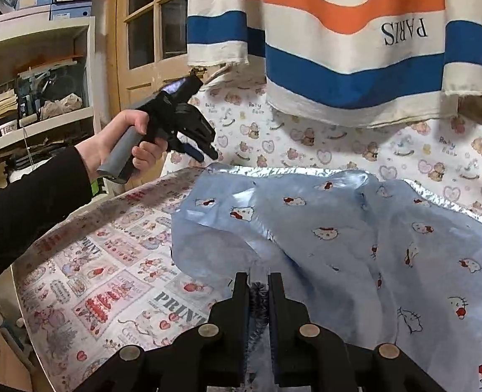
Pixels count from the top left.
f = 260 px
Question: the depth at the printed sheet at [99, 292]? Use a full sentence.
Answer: The estimated depth of the printed sheet at [99, 292] from the camera is 20.7 centimeters.

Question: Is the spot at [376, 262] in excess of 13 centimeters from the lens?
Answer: yes

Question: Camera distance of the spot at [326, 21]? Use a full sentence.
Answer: The distance between the lens and the spot at [326, 21] is 33.4 centimeters.

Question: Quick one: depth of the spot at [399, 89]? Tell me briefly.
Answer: The depth of the spot at [399, 89] is 33.4 centimeters.

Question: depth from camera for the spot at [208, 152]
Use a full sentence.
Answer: In camera coordinates, the spot at [208, 152] has a depth of 45.1 centimeters.

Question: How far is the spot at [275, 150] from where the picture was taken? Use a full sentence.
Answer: As far as I can tell, the spot at [275, 150] is 54.9 centimeters from the camera.

